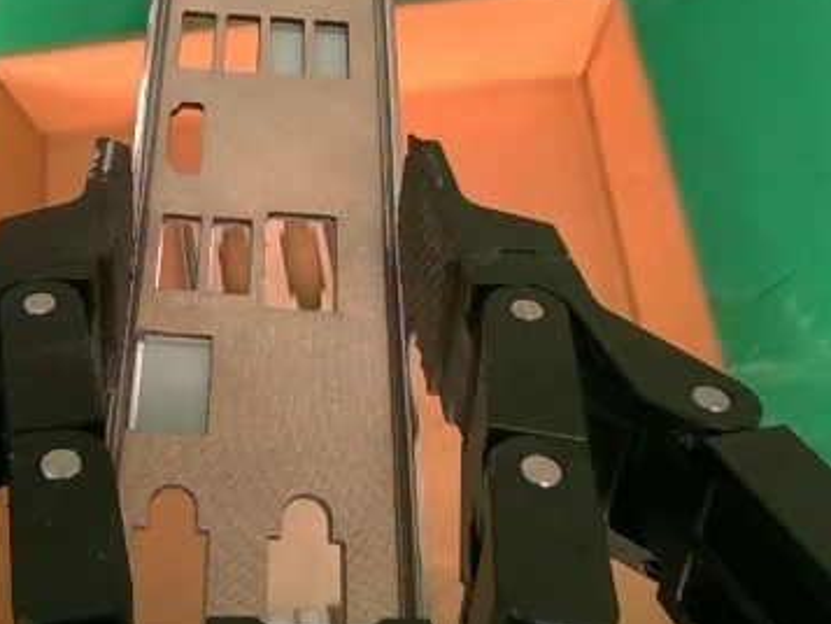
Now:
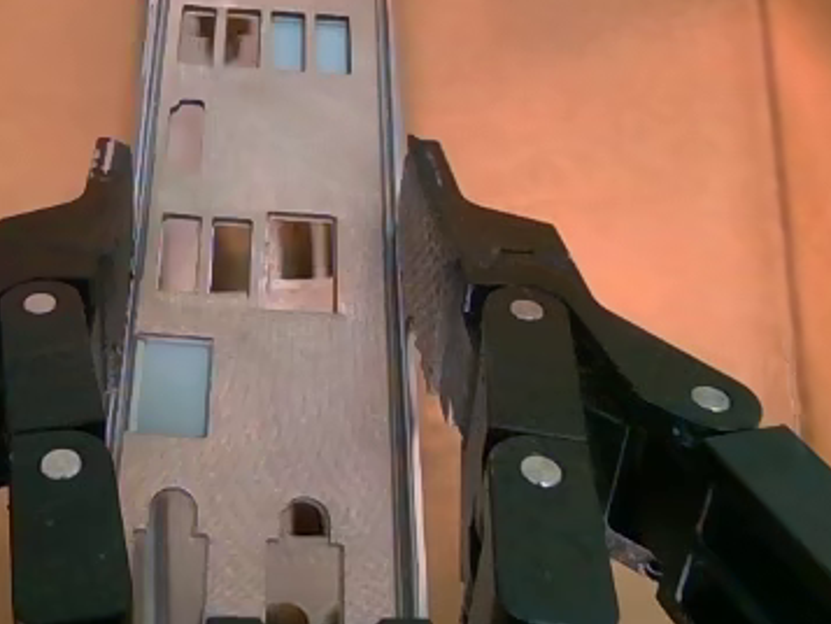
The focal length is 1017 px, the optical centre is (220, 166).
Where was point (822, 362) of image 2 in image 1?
hidden
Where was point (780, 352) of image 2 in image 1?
hidden
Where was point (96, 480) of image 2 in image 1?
on the gripper
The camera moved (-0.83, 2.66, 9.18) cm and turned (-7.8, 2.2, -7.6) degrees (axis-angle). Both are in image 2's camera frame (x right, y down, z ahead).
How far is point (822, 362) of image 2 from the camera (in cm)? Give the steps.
Match in image 1: hidden, so can't triangulate
Depth by eye ≈ 18.7 cm
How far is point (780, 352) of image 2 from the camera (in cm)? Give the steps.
Match in image 1: hidden, so can't triangulate
Depth by eye ≈ 19.6 cm
